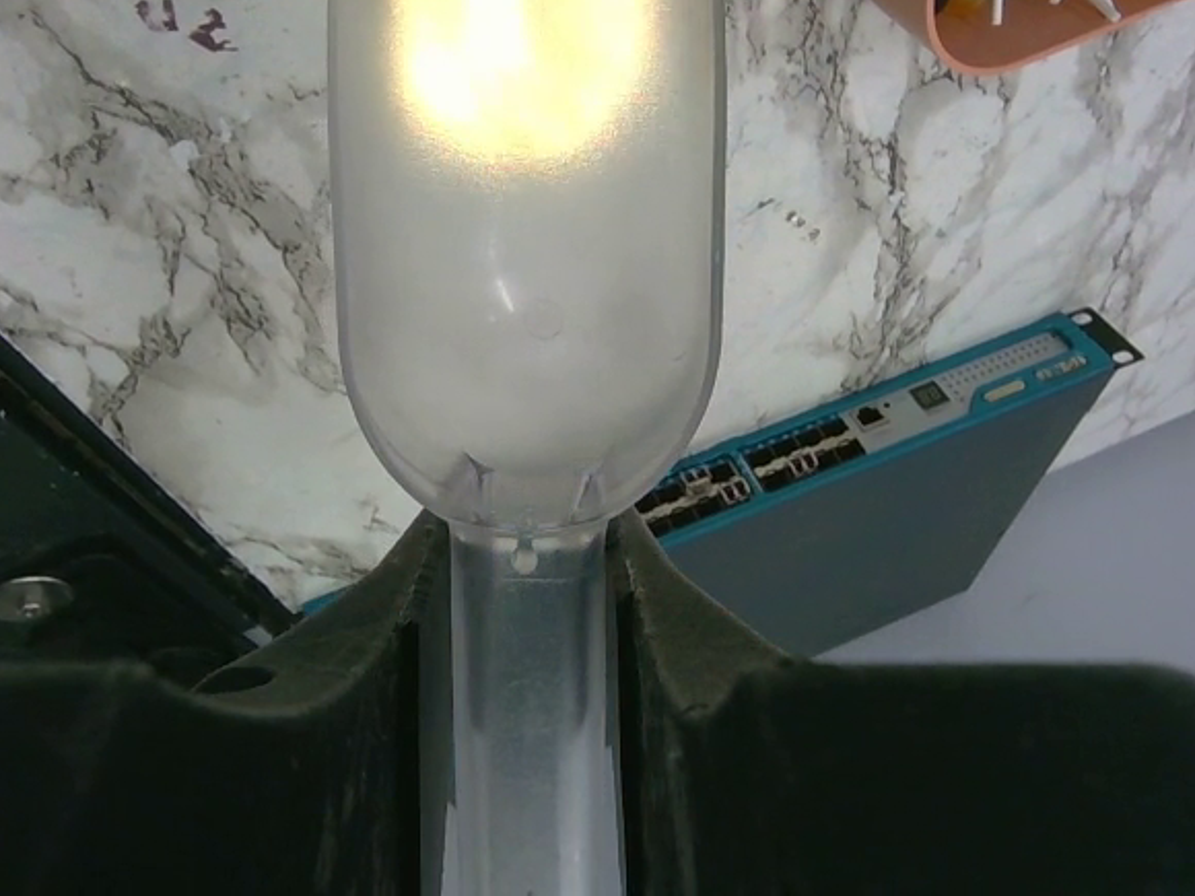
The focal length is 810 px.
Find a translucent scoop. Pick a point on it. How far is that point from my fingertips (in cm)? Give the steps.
Where the fingertips would meet: pixel (543, 513), depth ~ 14.9 cm
Translucent scoop: pixel (530, 52), depth ~ 11.4 cm
Ahead = object depth - fingertip depth = 11.4 - 14.9 = -3.5 cm
Right of the fingertips ~ 0.0 cm
Down from the fingertips ~ -7.0 cm
Straight-line distance = sqrt(ahead**2 + right**2 + down**2) = sqrt((-3.5)**2 + 0.0**2 + (-7.0)**2) = 7.8 cm
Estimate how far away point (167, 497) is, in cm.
30.7
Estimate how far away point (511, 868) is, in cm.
12.5
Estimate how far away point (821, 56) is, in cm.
26.4
